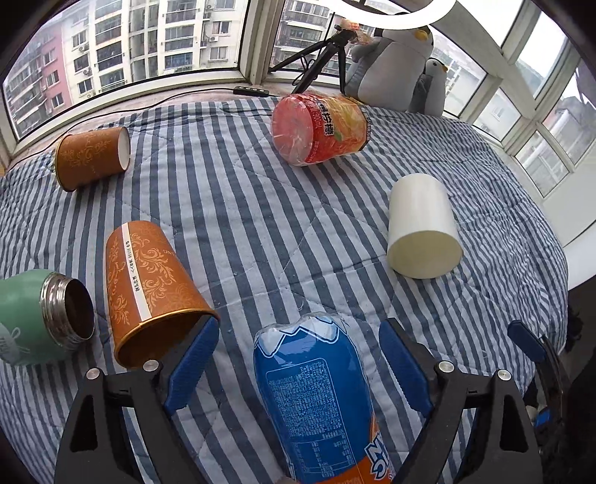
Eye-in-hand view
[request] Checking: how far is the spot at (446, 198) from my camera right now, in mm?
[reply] About 194 millimeters.
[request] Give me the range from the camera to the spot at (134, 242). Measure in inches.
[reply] It's roughly 4.6 inches from the lens.
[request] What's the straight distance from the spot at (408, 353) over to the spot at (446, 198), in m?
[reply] The distance is about 0.183 meters.
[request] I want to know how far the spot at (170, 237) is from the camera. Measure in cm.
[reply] It's 17.9 centimeters away.
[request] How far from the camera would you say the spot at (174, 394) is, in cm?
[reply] Looks like 5.9 centimeters.
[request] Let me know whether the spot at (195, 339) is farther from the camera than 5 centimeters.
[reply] yes
